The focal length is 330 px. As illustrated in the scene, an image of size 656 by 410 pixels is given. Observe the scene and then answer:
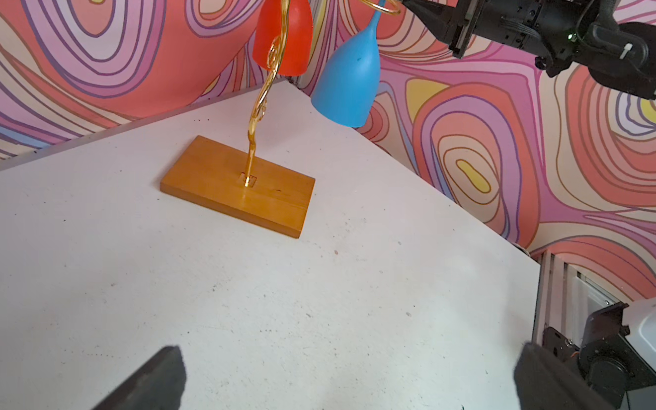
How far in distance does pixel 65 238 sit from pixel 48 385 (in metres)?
0.158

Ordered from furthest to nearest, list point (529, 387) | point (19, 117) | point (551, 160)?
point (551, 160) > point (19, 117) > point (529, 387)

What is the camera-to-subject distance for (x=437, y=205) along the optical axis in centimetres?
68.8

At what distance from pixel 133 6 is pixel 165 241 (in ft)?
1.092

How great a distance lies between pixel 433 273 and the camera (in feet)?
1.846

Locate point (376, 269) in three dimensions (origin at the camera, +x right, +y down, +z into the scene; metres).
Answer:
(0.079, 0.093, 0.531)

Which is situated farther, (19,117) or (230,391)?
(19,117)

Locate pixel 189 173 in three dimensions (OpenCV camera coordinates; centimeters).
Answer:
(-20.9, -4.7, 51.4)

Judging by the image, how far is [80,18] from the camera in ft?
1.480

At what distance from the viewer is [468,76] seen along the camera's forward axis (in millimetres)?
643

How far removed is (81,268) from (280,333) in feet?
0.778

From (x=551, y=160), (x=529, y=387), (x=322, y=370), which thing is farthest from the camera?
(x=551, y=160)

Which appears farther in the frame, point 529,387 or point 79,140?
point 79,140

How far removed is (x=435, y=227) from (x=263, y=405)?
16.47 inches

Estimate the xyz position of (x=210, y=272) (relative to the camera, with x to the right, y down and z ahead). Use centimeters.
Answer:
(-15.0, 7.9, 44.5)

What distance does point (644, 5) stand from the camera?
1.503 ft

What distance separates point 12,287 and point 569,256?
896 millimetres

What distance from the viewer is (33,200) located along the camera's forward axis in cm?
43.5

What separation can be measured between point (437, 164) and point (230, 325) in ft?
1.843

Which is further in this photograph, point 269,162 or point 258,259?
point 269,162

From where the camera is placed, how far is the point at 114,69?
1.722ft

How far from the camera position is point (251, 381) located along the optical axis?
37.9cm

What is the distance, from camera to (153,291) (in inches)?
16.07
